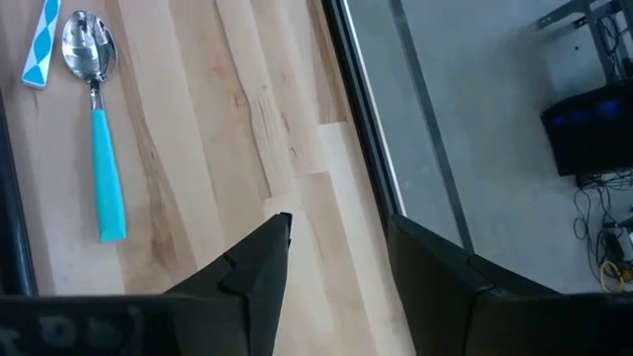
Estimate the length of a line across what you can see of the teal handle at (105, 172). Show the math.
Real span ≈ 10.9 cm
Edge pixels: (97, 110), (114, 241)
Apparent span = √((114 - 97)² + (241 - 110)²) = 132 px
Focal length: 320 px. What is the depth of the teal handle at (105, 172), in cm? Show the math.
Depth = focal length × real span / apparent span = 320 × 10.9 / 132 = 26.4 cm
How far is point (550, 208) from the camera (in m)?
2.135
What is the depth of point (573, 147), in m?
2.116
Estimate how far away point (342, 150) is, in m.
0.383
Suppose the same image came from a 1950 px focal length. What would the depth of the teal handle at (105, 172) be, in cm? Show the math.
Depth = focal length × real span / apparent span = 1950 × 10.9 / 132 = 161.0 cm
